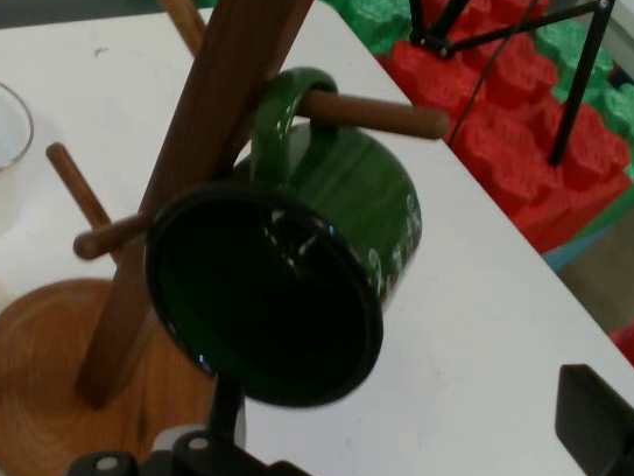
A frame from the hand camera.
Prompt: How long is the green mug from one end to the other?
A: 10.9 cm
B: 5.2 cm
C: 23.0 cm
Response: A: 10.9 cm

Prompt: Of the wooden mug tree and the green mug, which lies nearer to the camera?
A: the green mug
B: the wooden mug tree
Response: A: the green mug

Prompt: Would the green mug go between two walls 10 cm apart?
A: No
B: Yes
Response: B: Yes

